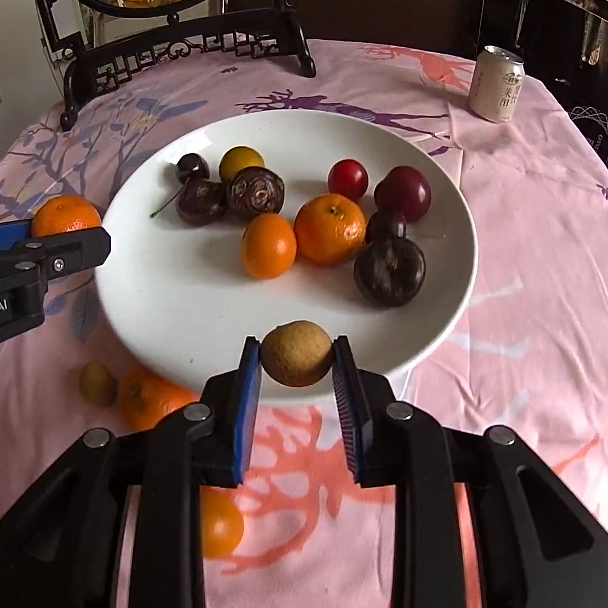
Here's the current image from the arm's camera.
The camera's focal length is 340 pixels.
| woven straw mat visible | false |
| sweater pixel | not found |
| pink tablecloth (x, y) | (x=553, y=287) |
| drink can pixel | (x=496, y=84) |
